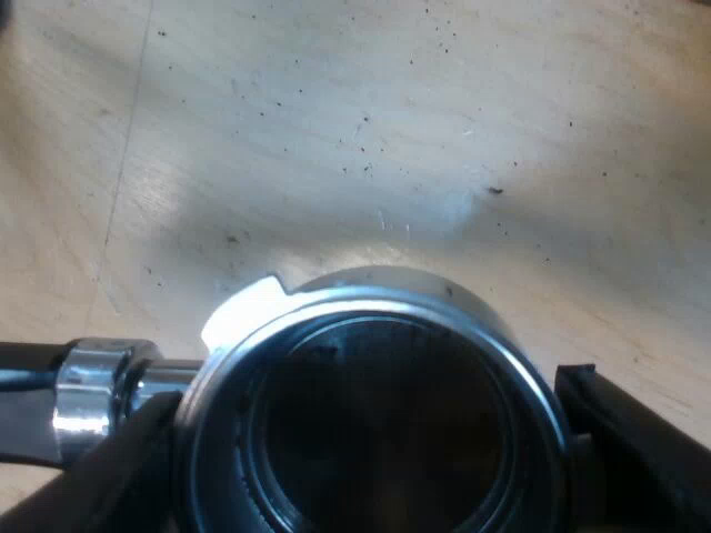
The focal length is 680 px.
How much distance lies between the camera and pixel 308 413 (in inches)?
4.70

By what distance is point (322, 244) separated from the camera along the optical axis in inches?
10.14

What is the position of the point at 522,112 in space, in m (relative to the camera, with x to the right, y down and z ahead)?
(0.053, -0.056, 0.228)

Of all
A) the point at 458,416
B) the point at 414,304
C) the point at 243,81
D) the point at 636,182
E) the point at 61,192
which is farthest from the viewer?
the point at 61,192

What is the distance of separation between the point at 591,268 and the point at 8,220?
24.3 centimetres

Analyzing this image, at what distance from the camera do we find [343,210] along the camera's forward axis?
0.829 ft

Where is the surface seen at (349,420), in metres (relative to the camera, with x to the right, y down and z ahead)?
(-0.003, 0.025, 0.120)

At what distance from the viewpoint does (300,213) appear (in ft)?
0.847

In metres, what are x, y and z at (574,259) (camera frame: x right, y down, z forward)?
(0.071, -0.007, 0.231)

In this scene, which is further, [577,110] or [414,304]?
[577,110]

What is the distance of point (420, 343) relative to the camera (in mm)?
117

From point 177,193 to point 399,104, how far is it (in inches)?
3.82

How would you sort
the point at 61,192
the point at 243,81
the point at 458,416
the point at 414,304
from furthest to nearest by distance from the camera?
the point at 61,192 → the point at 243,81 → the point at 458,416 → the point at 414,304

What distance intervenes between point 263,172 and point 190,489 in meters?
0.178

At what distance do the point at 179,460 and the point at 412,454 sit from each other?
0.140 feet

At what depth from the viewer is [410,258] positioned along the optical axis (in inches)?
9.77

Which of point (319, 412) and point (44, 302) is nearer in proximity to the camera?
point (319, 412)

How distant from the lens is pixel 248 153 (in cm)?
26.0

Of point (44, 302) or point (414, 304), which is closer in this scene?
point (414, 304)

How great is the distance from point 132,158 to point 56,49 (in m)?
0.055

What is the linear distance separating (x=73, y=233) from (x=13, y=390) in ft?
0.568

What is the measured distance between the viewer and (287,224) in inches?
10.26

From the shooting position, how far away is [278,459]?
0.120 m
